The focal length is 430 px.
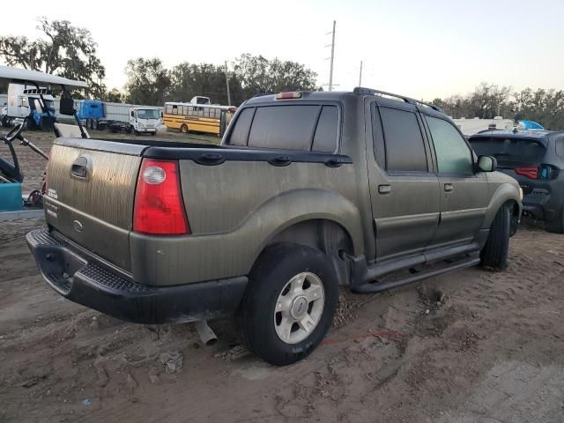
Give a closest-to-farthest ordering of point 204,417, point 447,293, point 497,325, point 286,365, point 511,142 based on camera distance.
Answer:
point 204,417
point 286,365
point 497,325
point 447,293
point 511,142

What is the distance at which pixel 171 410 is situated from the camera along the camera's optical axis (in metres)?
2.56

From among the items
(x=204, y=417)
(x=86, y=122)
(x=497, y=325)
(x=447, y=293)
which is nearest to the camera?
(x=204, y=417)

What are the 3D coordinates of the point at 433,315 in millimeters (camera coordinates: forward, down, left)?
(4008, 969, -1402)

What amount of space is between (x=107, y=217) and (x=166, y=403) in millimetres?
1181

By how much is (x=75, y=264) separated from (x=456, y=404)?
2.64 meters

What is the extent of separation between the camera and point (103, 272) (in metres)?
2.64

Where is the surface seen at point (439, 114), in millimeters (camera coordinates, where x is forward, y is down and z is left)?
(4410, -994, -1606)

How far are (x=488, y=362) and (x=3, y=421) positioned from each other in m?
3.19

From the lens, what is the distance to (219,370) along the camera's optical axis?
9.82ft

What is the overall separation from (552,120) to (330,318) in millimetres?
69068

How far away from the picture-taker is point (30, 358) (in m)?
3.02

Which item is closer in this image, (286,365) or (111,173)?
(111,173)

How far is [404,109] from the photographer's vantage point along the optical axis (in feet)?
12.8

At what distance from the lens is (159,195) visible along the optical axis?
2.32m

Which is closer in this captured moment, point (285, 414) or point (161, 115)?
point (285, 414)

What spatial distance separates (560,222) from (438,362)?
19.0 feet

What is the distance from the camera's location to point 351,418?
2.54 metres

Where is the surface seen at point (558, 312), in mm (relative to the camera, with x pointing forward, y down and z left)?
(4195, 980, -2684)

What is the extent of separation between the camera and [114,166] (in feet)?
8.38

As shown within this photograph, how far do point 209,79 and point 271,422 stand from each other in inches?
2621

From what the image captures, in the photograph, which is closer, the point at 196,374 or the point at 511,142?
the point at 196,374

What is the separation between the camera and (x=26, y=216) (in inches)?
201
